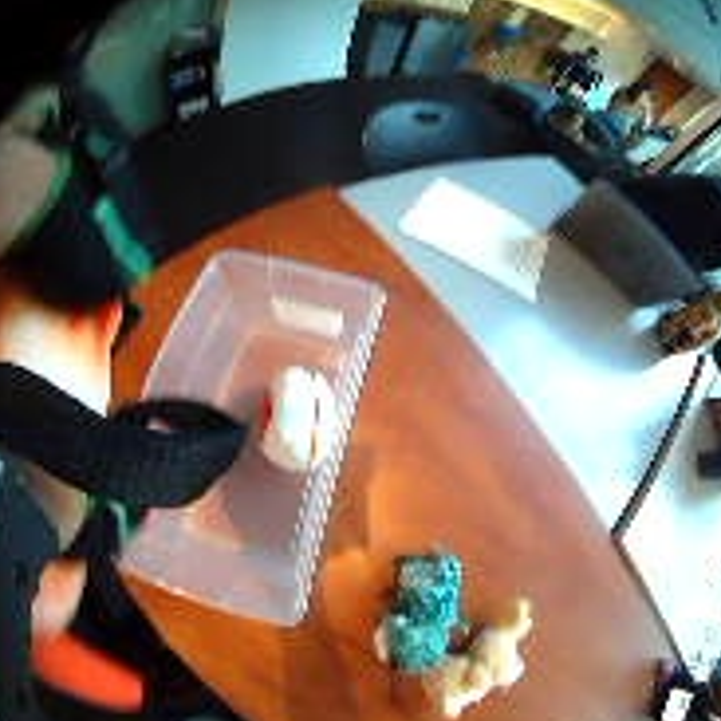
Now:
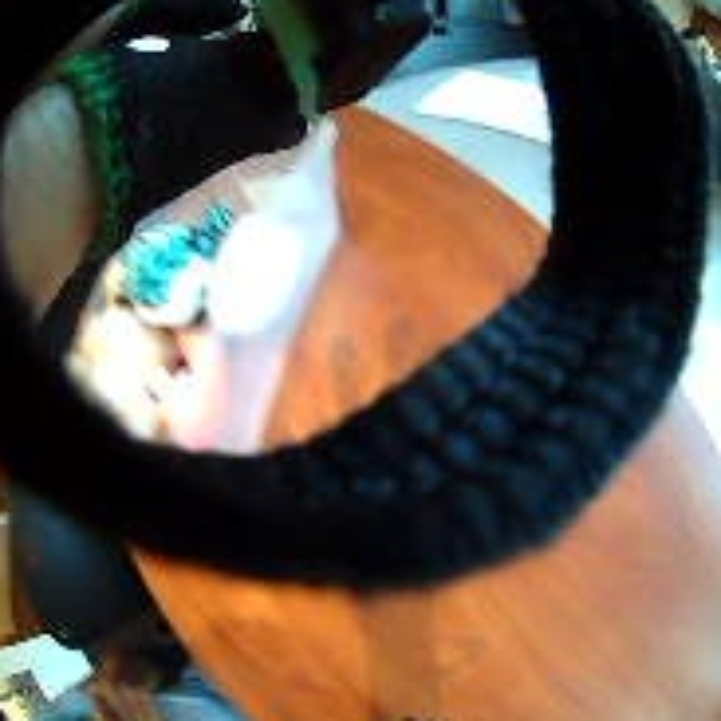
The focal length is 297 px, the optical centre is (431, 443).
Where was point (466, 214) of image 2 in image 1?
[443, 354]
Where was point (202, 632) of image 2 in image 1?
[240, 685]
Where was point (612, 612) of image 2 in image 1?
[537, 612]
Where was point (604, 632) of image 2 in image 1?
[534, 625]
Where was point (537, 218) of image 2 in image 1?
[488, 360]
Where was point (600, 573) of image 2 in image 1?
[527, 589]
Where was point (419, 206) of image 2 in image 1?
[410, 343]
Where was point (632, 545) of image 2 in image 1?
[543, 570]
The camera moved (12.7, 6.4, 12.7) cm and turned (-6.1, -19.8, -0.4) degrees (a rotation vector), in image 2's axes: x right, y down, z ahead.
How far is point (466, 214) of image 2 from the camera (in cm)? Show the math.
In image 1: (443, 354)
Lens distortion: too large to triangulate
Depth by eye ≈ 26.5 cm
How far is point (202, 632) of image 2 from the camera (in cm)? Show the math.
In image 1: (240, 685)
Lens distortion: too large to triangulate
Depth by eye ≈ 25.3 cm
